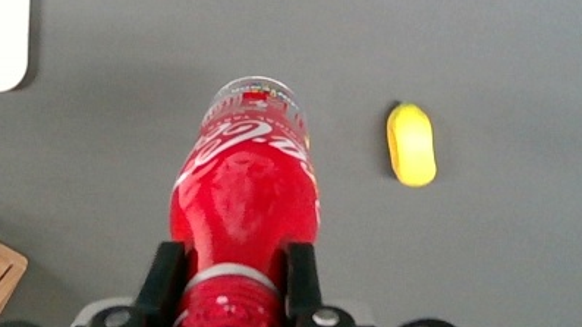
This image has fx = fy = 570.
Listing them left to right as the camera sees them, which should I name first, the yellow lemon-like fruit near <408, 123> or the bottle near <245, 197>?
the bottle
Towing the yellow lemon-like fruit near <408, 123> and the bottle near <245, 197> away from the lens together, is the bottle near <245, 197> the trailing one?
yes
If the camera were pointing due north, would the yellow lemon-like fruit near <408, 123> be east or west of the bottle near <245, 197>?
east
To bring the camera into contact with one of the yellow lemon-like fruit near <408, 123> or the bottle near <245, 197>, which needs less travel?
the bottle
